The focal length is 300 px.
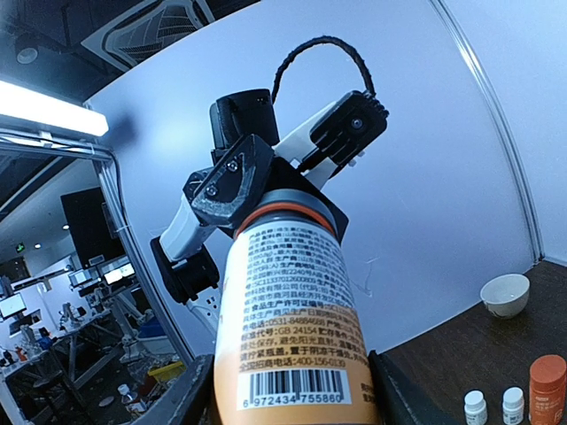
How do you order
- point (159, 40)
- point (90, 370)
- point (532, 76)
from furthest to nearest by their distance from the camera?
point (90, 370) > point (159, 40) > point (532, 76)

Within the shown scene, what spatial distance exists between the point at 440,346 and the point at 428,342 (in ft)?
0.14

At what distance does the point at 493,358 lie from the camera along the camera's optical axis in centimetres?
42.6

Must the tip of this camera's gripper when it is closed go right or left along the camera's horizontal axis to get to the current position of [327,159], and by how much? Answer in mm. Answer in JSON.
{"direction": "right", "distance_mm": 28}

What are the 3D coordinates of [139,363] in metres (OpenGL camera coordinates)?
(-0.540, -0.558, -0.907)

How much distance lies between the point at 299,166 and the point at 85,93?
10.405ft

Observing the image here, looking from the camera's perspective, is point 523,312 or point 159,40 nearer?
point 523,312

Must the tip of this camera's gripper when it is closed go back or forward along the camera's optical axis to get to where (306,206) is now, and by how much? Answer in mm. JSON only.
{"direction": "forward", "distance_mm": 40}

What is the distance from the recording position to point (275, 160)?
0.21 meters

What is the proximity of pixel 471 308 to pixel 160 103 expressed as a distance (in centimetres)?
92.9

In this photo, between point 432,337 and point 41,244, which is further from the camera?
point 41,244

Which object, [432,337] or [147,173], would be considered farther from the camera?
[147,173]

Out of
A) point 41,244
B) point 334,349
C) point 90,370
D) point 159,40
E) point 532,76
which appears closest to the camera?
point 334,349

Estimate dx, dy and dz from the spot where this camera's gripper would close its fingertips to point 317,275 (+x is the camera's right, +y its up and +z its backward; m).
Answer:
(0.008, 0.033, -0.005)

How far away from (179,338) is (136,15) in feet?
6.89

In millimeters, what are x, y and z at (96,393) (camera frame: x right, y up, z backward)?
(-2218, -2121, -2537)

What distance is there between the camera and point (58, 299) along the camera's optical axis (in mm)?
2947

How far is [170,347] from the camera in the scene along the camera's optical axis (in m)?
0.89

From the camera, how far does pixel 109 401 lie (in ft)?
7.53

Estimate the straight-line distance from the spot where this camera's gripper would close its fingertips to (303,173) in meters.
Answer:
0.16

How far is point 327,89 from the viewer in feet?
2.17

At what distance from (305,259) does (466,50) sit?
83.3cm

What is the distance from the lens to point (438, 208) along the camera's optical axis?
671mm

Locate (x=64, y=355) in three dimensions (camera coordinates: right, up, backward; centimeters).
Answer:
(-268.5, -174.3, -262.3)

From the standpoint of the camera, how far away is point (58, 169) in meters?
3.22

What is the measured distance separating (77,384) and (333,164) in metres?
3.90

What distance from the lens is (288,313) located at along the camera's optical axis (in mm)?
82
